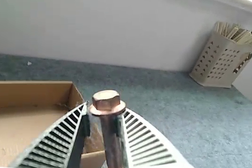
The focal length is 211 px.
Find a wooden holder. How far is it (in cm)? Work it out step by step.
Location: (225, 54)
Edge pixels: (209, 86), (234, 41)
Size in pixels = sqrt((234 - 209)^2 + (86 - 41)^2) = 51 px
Actual size: about 15.2 cm
Depth = focal length * actual size / size in pixels = 211 * 15.2 / 51 = 62.9 cm
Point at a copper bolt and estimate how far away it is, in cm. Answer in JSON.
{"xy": [108, 134], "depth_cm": 12.1}
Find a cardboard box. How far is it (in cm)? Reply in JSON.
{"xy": [12, 125], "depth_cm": 30.8}
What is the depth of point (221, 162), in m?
0.38
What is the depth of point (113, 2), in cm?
48.7
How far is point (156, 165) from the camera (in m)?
0.08
